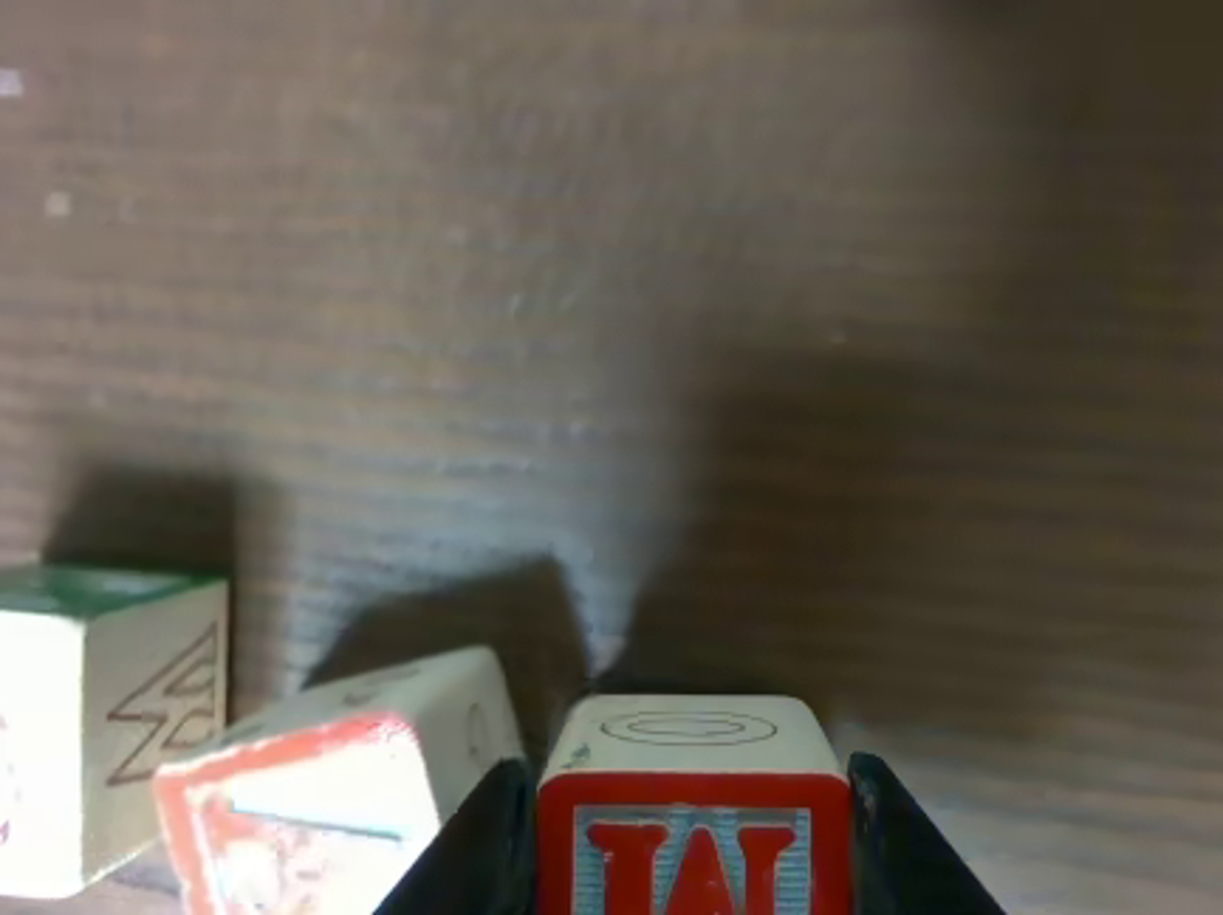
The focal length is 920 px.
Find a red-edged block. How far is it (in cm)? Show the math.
Position in the image: (693, 789)
Edges: (540, 855), (845, 855)
Size in pixels = 845 - 540 = 305 px
Real size ≈ 2.6 cm
Depth = focal length · real size / size in pixels = 920 · 2.6 / 305 = 7.8 cm
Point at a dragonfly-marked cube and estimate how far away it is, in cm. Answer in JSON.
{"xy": [309, 803], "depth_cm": 9.5}
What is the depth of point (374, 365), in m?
0.12
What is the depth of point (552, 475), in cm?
12.0
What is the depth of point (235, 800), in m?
0.10
